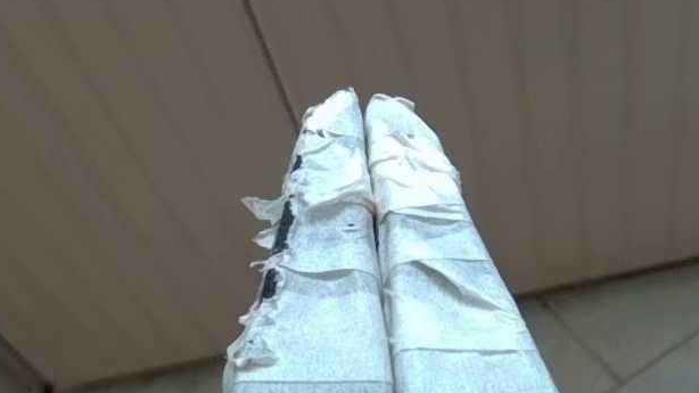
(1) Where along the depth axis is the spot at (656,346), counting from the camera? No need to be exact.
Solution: The distance between the lens and the spot at (656,346) is 84 cm.
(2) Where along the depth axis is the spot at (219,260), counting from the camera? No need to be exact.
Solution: The distance between the lens and the spot at (219,260) is 77 cm.
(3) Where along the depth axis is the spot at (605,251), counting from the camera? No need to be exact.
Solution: The distance between the lens and the spot at (605,251) is 83 cm.
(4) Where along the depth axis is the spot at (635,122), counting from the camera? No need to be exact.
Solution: The distance between the lens and the spot at (635,122) is 69 cm.
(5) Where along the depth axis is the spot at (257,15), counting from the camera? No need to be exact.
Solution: The distance between the lens and the spot at (257,15) is 55 cm.
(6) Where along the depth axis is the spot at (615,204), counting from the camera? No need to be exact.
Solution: The distance between the lens and the spot at (615,204) is 77 cm.
